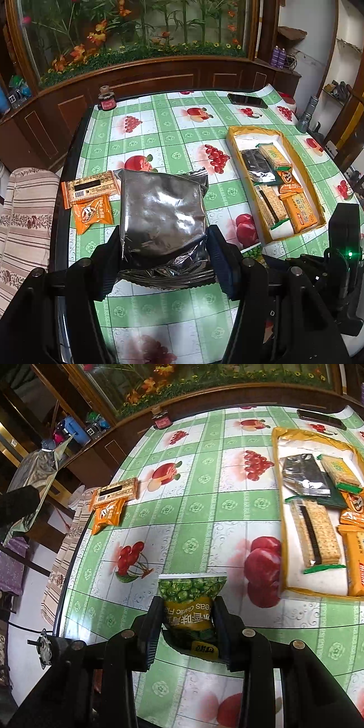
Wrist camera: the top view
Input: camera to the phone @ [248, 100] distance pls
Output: 60 centimeters
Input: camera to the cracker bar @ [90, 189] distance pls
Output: 32 centimeters
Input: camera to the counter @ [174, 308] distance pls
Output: 22 centimeters
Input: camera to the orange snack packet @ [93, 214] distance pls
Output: 29 centimeters
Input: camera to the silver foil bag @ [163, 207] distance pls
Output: 11 centimeters
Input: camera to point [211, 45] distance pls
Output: 106 centimeters
